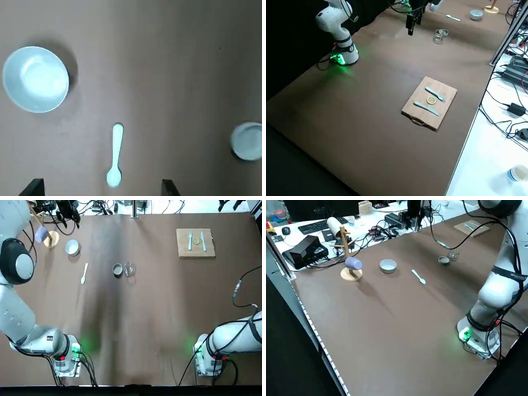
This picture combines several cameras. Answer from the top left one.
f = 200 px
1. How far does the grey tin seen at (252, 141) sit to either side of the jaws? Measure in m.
About 0.307 metres right.
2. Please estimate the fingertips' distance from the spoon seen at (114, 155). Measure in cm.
I'd put it at 29.7 centimetres.
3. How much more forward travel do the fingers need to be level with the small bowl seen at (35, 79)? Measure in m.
Around 0.256 metres to go.
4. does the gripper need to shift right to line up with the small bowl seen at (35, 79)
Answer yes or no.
no
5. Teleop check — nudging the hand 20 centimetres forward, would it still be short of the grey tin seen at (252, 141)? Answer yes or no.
yes
